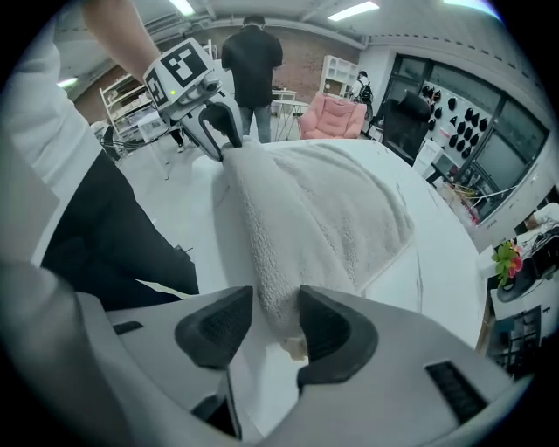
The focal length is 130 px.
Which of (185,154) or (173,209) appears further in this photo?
(185,154)

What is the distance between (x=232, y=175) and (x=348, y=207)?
18.5 cm

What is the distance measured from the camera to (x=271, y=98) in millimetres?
966

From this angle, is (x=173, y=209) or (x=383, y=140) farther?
(x=173, y=209)

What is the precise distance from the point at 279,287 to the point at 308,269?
3.3cm

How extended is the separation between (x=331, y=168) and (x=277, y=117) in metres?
3.65

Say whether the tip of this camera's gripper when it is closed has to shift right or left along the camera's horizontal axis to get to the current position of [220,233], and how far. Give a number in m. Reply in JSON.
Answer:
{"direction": "left", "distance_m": 0.068}

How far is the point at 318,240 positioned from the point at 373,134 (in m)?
4.21

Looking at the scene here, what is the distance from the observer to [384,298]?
124 millimetres

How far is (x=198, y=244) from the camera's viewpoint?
0.499 feet

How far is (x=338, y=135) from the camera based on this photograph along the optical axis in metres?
1.32

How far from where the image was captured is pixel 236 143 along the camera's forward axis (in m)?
0.22

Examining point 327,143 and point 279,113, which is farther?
point 279,113

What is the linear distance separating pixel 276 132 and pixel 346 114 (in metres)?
1.39

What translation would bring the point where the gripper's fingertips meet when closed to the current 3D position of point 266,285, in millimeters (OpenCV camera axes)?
(-3, 5, 5)

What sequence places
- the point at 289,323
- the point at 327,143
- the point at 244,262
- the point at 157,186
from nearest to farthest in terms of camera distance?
1. the point at 289,323
2. the point at 244,262
3. the point at 327,143
4. the point at 157,186

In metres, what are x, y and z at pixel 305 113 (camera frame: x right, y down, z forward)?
(0.313, -1.249, 1.261)

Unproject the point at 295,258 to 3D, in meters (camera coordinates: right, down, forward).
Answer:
(0.017, 0.036, 0.123)

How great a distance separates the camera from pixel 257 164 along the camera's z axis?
187 mm

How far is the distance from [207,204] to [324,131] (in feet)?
5.56

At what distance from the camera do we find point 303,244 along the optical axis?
5.12 inches

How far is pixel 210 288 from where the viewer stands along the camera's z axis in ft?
0.41

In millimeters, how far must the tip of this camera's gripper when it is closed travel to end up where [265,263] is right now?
19

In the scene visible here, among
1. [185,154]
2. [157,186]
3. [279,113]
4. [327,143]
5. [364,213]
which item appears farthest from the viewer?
[279,113]

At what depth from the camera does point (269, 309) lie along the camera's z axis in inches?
4.09

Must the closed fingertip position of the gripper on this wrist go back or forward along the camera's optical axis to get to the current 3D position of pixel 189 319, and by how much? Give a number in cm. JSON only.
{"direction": "back", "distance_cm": 5.8}

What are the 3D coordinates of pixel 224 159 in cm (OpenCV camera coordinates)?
(-9.3, -10.8, 21.0)
